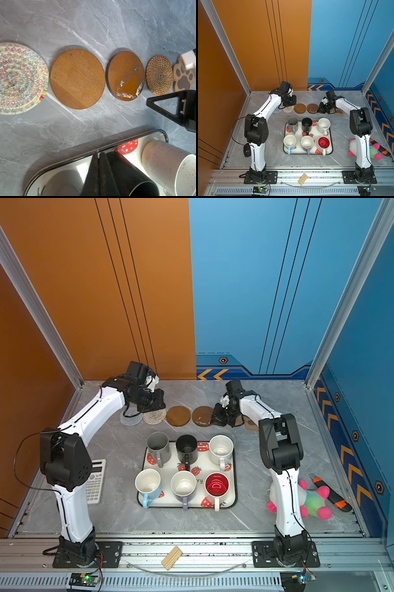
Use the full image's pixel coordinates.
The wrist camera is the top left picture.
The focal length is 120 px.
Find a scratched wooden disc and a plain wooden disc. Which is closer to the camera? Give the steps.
Scratched wooden disc: pixel (125, 75), depth ~ 27.9 cm
Plain wooden disc: pixel (77, 78), depth ~ 23.1 cm
Comparison: 23.1 < 27.9
Answer: plain wooden disc
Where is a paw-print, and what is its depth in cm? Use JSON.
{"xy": [182, 80], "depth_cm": 38.3}
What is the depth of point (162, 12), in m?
0.349
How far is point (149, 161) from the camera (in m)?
0.282
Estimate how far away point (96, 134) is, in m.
0.262
